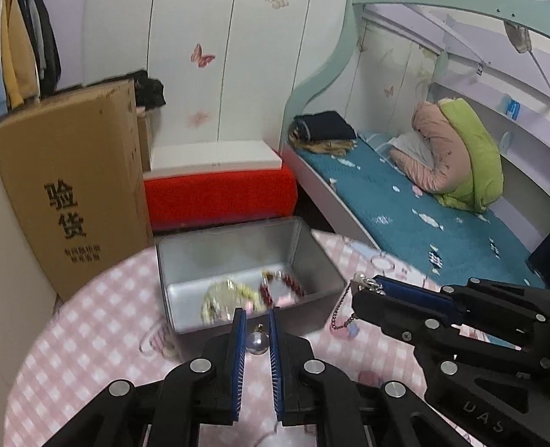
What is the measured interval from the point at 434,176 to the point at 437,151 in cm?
14.4

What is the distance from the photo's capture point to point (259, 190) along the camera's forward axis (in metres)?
1.317

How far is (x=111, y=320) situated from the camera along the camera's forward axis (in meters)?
0.212

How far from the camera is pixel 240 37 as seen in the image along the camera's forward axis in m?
1.120

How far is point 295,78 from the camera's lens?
4.450ft

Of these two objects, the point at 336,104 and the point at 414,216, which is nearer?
the point at 414,216

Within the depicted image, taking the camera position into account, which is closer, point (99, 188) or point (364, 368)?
point (364, 368)

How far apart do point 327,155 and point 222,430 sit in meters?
1.365

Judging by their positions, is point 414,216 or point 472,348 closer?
point 472,348

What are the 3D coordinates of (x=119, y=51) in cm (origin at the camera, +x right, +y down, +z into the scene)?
(-73.6, -88.0, 92.9)

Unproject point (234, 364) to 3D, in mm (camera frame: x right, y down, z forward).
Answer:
(-13, 47, 79)

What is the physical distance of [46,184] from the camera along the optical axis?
0.565m

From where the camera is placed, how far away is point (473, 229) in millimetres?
1087

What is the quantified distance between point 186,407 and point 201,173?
1209 millimetres

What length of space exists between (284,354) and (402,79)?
6.600 ft

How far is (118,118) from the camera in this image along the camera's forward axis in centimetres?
59.0

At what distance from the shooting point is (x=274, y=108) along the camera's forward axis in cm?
144.1

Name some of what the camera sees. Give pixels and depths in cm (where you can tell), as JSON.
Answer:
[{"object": "yellowish bead bracelet", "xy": [222, 299]}, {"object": "pearl pendant", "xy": [257, 342]}, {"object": "pink checked tablecloth", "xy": [96, 348], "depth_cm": 18.5}, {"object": "chain", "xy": [344, 314]}, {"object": "silver metal tin", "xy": [314, 258], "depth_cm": 25.2}, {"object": "red bead bracelet", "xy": [284, 284]}]
